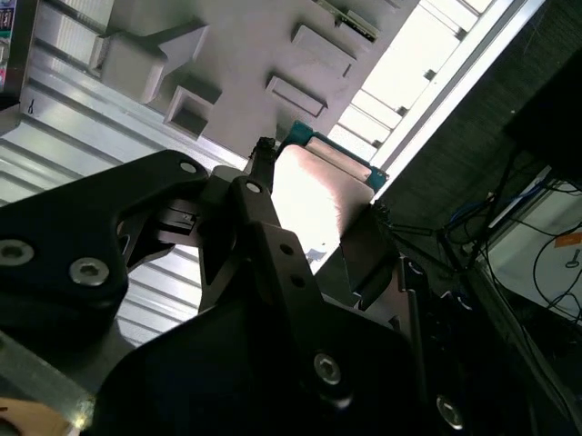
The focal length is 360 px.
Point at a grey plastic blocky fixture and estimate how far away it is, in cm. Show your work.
Pixel: (185, 113)
Endpoints: (180, 130), (202, 83)
Span in the image = √((202 - 180)² + (130 - 83)²) = 52 px
Actual span ≈ 4.8 cm
Distance from the camera = focal length × actual span / span in the image = 360 × 4.8 / 52 = 33.2 cm
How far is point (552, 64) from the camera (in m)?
1.10
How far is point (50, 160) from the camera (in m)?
0.39
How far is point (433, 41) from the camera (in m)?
0.32
